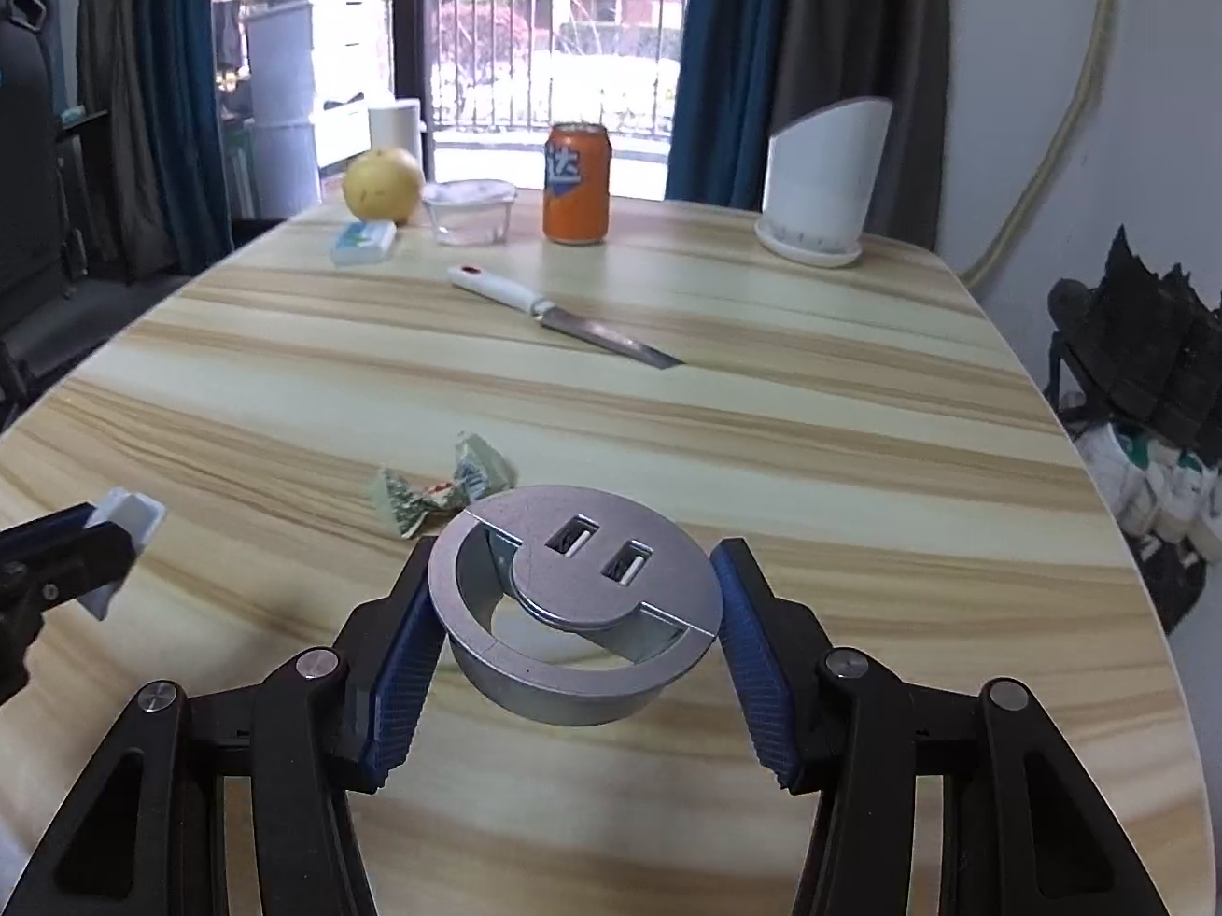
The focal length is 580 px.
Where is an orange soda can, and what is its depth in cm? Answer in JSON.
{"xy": [578, 149], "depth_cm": 47.3}
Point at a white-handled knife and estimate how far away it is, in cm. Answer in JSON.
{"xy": [474, 280], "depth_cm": 43.6}
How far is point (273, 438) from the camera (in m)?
0.293
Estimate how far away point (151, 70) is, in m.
1.237
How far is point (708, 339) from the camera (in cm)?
39.8
